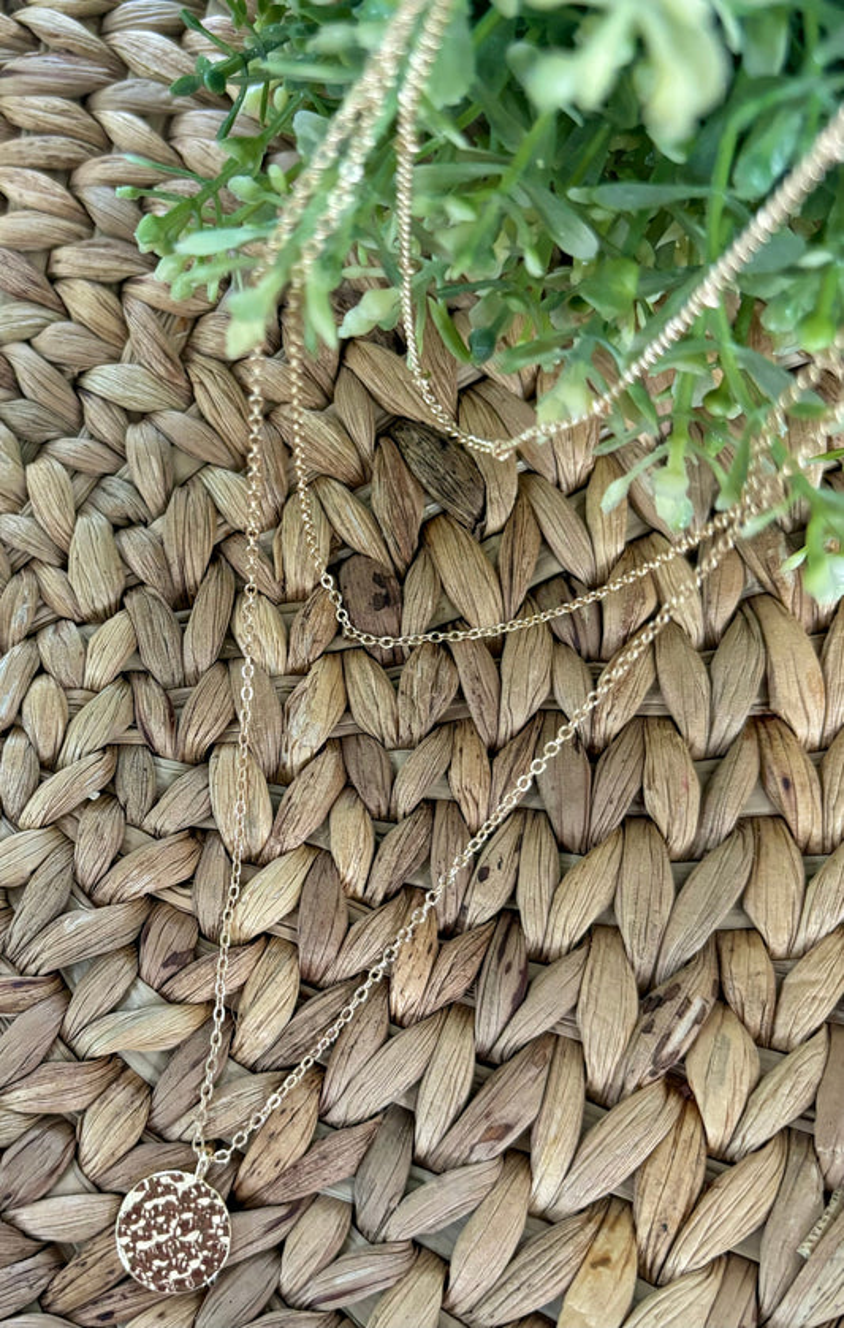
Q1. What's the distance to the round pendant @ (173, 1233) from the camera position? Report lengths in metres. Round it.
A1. Approximately 0.21 metres.

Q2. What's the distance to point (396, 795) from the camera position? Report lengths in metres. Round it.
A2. Approximately 0.23 metres.

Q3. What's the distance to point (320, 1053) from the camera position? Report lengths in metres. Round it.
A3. Approximately 0.22 metres.

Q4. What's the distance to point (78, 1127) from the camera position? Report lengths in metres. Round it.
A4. Approximately 0.22 metres.

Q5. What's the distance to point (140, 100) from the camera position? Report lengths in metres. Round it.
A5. Approximately 0.26 metres.

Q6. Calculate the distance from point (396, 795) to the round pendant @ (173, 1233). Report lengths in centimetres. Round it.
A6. Somewhere around 6 centimetres.

